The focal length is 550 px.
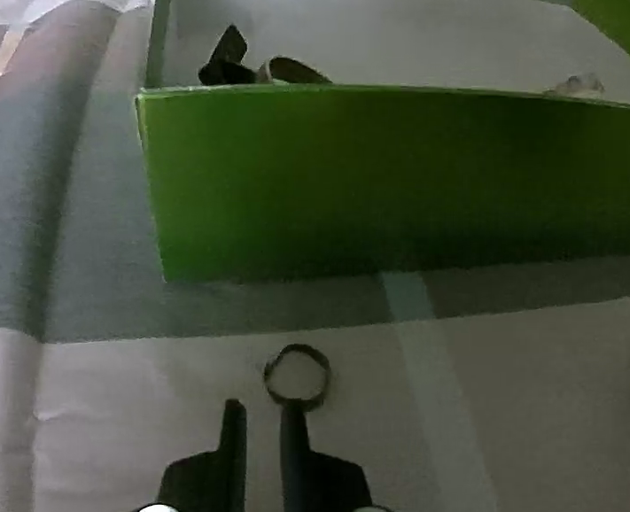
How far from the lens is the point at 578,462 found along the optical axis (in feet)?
0.486

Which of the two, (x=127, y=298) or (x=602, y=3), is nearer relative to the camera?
(x=127, y=298)

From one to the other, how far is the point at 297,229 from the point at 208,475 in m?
0.091

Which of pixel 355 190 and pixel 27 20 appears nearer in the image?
pixel 355 190

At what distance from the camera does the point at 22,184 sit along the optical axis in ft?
0.673

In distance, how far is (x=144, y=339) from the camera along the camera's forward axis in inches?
6.49

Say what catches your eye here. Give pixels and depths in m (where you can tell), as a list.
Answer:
- dark plain ring (298,374)
- green box (455,176): 0.163 m

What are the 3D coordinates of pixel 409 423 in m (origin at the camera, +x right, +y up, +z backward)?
(0.029, -0.049, -0.154)

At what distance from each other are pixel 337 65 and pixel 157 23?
0.122m

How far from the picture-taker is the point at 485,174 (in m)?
0.165

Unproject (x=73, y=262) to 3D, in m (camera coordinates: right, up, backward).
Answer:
(-0.087, -0.002, -0.184)

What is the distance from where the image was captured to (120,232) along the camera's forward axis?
196 mm

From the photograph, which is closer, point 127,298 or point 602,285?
point 127,298

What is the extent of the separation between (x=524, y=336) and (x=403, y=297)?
0.046 meters

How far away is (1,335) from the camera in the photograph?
0.502 ft

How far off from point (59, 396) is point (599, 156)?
191 mm

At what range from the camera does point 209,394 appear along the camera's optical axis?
0.155 m

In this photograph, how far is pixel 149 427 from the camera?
0.144m
